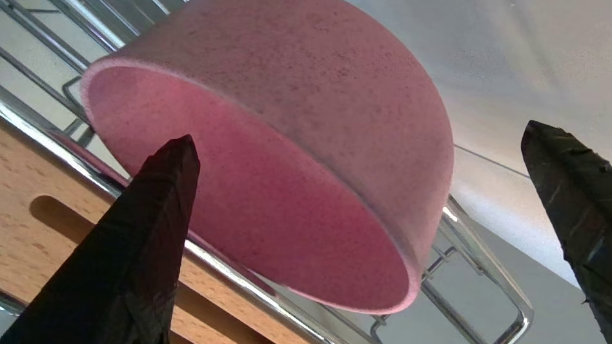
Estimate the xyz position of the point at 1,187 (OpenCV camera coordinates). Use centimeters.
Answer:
(-9.4, 0.5, 13.5)

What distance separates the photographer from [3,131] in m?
0.132

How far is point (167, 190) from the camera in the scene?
0.103m

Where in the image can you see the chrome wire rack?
[478,326]

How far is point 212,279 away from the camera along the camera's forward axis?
0.530 feet

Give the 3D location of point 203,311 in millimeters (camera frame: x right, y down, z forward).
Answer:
(-39, 54, 167)

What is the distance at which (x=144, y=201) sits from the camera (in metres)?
0.099

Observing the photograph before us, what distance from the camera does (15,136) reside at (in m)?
0.133

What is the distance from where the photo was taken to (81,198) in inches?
5.59

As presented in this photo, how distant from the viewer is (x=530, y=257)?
2.393 ft

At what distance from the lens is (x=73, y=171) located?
0.140 meters
